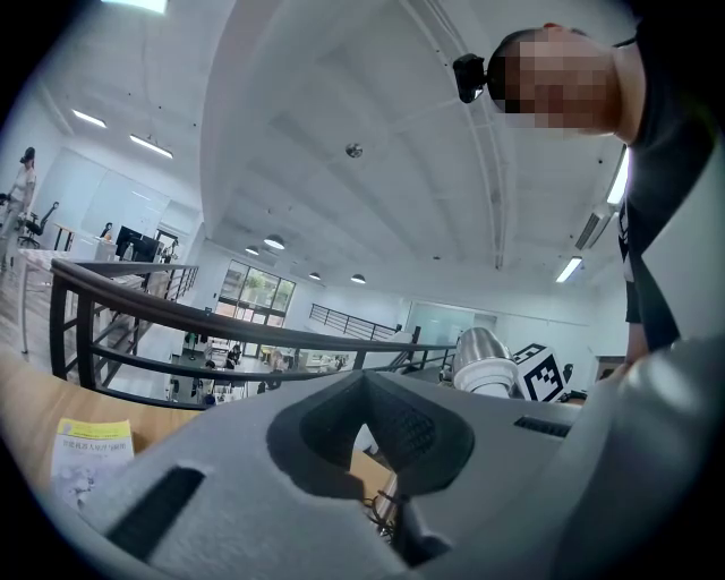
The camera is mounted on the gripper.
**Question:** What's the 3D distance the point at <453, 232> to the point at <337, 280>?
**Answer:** 16.5ft

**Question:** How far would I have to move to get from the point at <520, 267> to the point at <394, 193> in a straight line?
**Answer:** 14.4ft

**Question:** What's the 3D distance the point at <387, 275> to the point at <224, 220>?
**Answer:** 22.8ft

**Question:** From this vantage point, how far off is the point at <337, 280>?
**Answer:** 24.4ft

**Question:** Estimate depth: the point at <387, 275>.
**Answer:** 21.2ft

